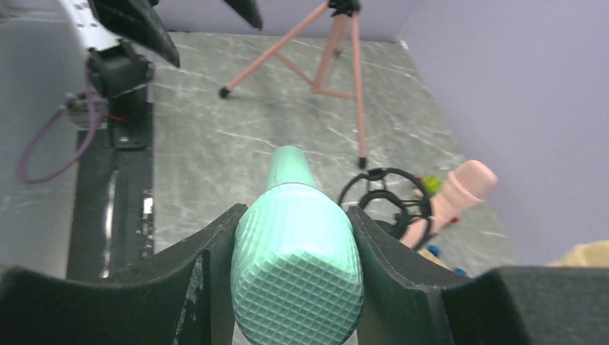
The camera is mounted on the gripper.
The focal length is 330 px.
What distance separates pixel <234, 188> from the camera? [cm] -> 62.0 centimeters
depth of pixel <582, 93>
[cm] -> 54.8 centimeters
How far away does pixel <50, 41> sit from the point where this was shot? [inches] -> 27.5 inches
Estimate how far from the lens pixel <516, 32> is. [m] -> 0.661 meters
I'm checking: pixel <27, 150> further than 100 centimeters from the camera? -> no
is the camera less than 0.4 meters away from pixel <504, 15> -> no
